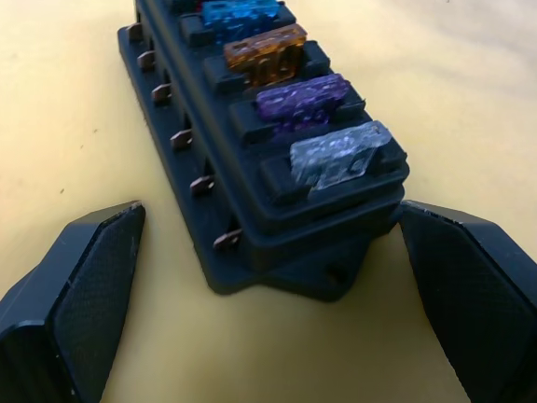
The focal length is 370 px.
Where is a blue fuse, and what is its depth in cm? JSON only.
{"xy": [240, 19], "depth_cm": 9.6}
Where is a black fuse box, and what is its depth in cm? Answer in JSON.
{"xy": [262, 230], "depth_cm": 7.7}
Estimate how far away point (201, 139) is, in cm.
8.9
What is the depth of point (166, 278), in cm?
9.3
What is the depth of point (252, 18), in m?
0.097
